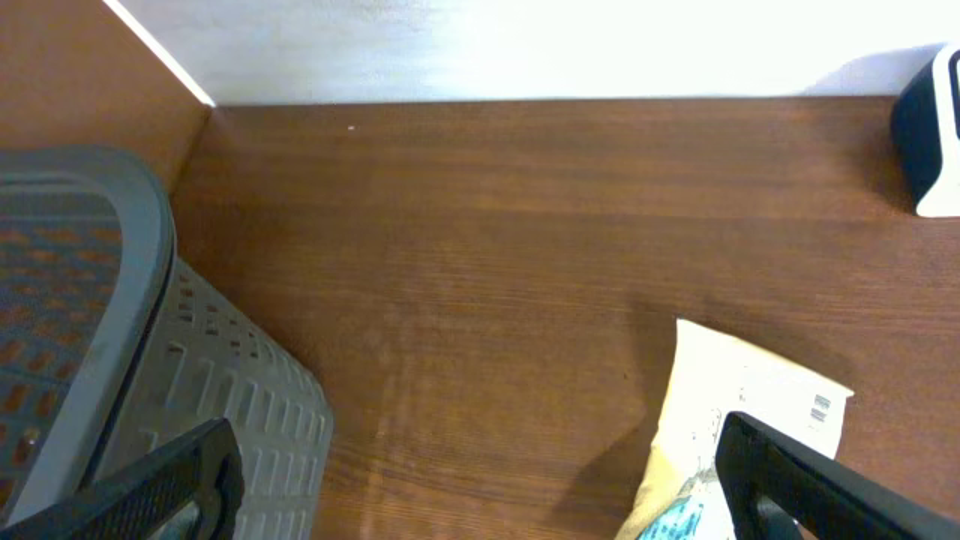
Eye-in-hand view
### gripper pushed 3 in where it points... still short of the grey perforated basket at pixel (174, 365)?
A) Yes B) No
A

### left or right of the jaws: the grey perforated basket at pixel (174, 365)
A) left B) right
A

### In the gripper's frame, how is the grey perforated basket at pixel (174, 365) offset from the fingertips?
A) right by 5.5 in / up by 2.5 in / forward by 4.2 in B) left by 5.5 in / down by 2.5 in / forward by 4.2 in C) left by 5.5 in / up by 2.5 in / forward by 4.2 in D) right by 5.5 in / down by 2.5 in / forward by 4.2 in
B

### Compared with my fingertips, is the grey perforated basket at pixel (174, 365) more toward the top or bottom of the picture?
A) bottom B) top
B

